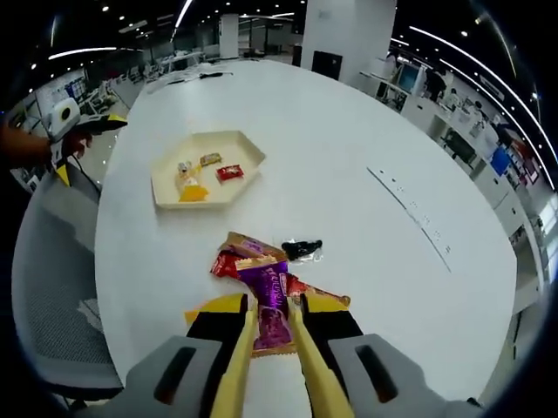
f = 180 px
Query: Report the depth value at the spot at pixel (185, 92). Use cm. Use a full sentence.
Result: The spot at pixel (185, 92) has a depth from the camera of 64.7 cm.
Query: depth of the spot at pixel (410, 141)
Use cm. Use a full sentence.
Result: The camera is separated from the spot at pixel (410, 141) by 49.5 cm.
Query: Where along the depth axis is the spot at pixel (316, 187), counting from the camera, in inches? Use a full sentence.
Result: Relative to the camera, the spot at pixel (316, 187) sits at a depth of 12.4 in.
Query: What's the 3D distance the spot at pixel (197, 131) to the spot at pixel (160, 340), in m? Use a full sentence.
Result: The real-world distance between the spot at pixel (197, 131) and the spot at pixel (160, 340) is approximately 0.461 m.
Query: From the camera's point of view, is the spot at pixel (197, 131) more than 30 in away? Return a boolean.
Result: False
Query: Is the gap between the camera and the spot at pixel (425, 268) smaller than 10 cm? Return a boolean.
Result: False
